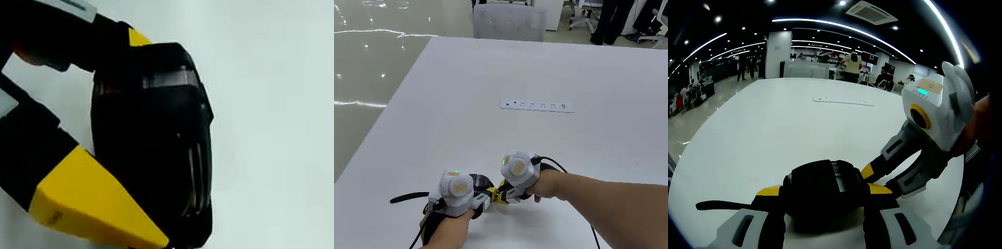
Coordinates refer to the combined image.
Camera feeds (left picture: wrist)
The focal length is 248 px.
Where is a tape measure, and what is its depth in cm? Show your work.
Pixel: (150, 146)
Opposite edges: (94, 145), (211, 145)
Apparent span = 211 - 94 = 117 px
True span: about 4.3 cm
Depth = focal length * true span / apparent span = 248 * 4.3 / 117 = 9.1 cm
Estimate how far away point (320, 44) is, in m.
0.252
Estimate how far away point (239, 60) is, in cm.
22.9
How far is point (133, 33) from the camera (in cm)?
13.9
